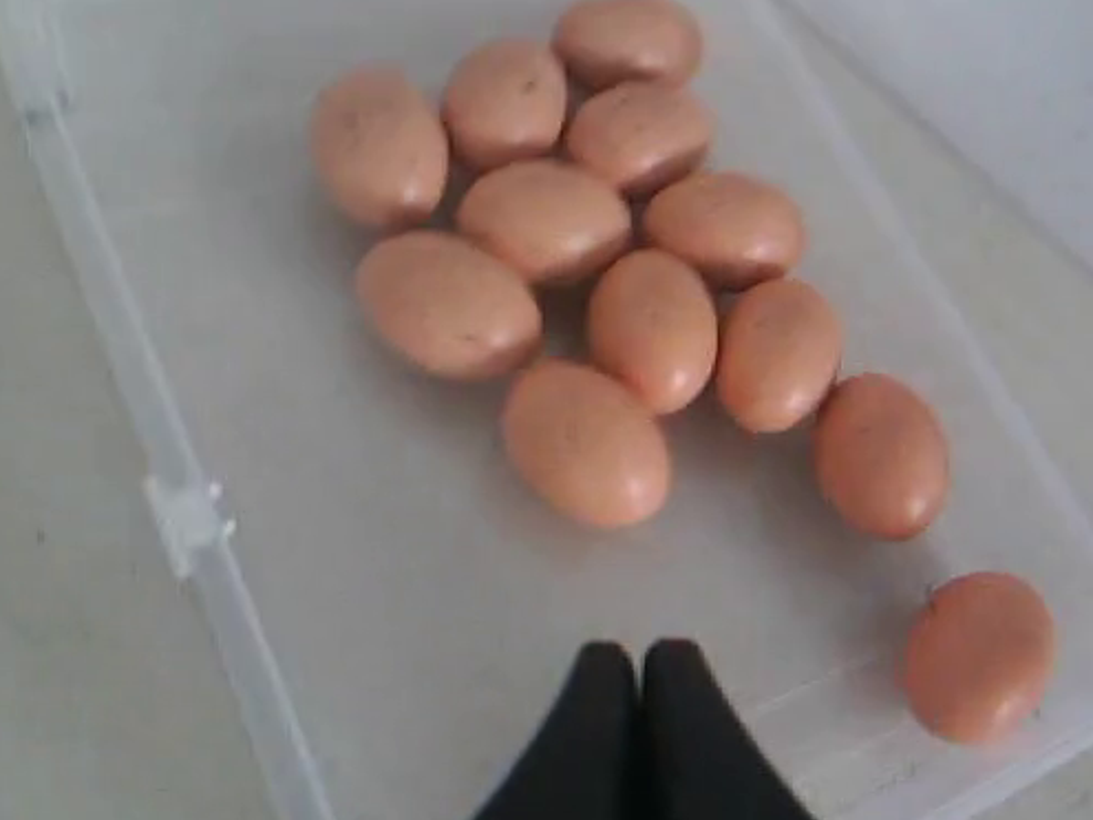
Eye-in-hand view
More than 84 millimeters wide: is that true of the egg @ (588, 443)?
no

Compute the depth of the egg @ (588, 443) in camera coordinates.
0.307 meters

